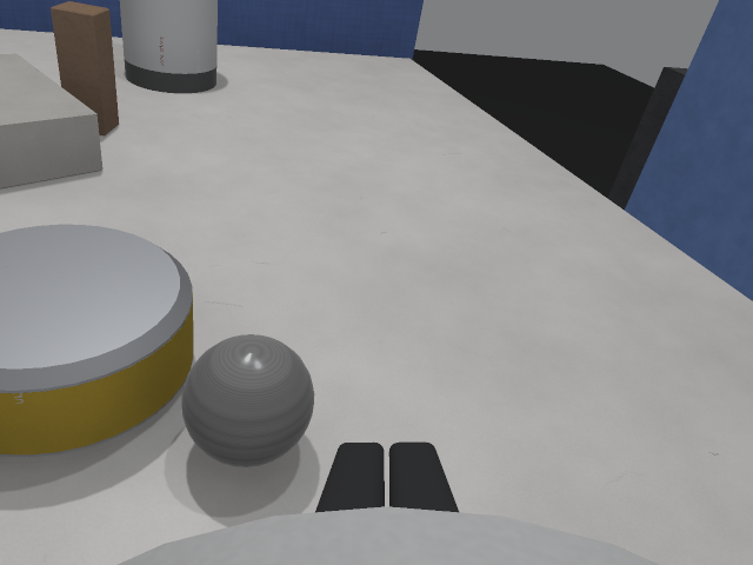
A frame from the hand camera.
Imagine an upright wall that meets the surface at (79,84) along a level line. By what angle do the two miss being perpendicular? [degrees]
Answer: 90
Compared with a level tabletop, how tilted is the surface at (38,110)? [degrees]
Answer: 0
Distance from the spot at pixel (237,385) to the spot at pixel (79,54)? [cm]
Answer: 27
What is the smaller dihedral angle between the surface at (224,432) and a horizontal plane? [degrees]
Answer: 75
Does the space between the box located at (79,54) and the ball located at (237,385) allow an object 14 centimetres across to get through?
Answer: yes
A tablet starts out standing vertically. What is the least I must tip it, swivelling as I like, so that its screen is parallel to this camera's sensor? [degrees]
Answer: 34
